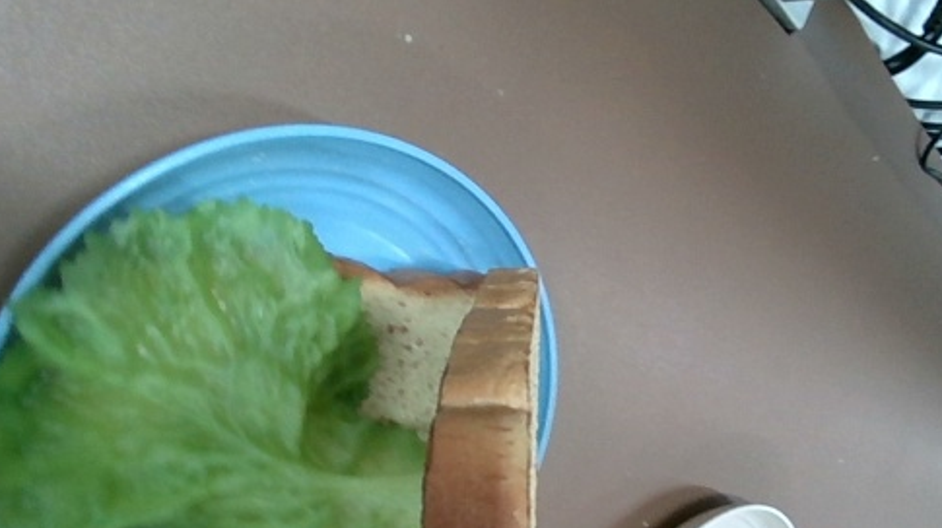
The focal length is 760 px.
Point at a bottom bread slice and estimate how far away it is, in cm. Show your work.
Pixel: (406, 342)
Edge pixels: (391, 420), (408, 269)
Size in the image = sqrt((408 - 391)^2 + (420 - 269)^2) = 152 px
True size ≈ 5.5 cm
Distance from the camera = focal length * true size / size in the image = 760 * 5.5 / 152 = 27.5 cm
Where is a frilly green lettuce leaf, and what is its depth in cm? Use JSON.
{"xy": [187, 398], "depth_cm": 21.2}
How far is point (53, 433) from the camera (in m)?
0.198
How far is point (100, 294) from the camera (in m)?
0.201
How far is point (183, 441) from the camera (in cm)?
21.2
